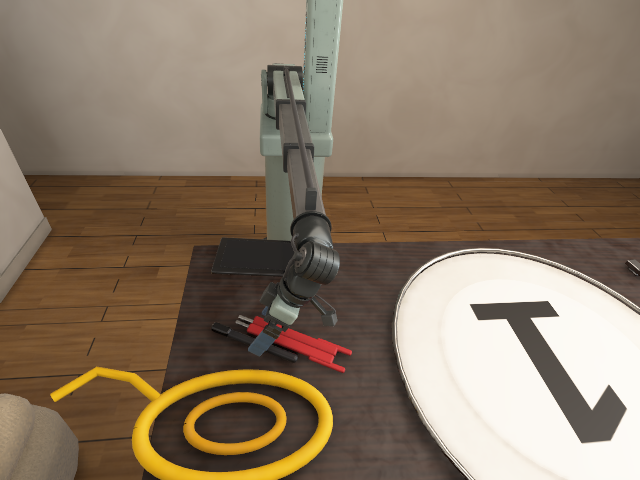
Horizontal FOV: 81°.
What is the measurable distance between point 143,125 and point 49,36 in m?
0.65

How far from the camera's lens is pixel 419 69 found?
246.3cm

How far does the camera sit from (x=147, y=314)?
1796mm

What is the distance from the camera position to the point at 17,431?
0.94 meters

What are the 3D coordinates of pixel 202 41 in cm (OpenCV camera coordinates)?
(-69.4, -117.2, 222.3)

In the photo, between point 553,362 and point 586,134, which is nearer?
point 553,362

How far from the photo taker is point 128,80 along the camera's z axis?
7.594 feet

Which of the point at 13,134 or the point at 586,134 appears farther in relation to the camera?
the point at 586,134

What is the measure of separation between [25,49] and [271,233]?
1.81 metres

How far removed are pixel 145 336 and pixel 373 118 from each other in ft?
6.49

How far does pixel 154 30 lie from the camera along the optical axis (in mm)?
2160

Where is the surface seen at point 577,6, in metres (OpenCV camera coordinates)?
(1.589, -1.441, 2.323)

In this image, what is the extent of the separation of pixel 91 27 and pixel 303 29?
119.5cm

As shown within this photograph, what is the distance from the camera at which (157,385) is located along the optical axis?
1.53 metres

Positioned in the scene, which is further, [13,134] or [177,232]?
[13,134]

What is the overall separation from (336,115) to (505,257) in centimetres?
182.6

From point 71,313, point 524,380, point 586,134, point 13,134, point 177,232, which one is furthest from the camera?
point 586,134

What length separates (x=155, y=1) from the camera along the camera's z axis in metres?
2.07

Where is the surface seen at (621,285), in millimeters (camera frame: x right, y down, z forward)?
(827, 125, 1033)

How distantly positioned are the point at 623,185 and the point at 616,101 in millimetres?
761

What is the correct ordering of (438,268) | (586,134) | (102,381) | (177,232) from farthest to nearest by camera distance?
1. (586,134)
2. (177,232)
3. (102,381)
4. (438,268)

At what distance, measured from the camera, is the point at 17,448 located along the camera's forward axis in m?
0.93

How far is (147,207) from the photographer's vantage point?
8.020 ft
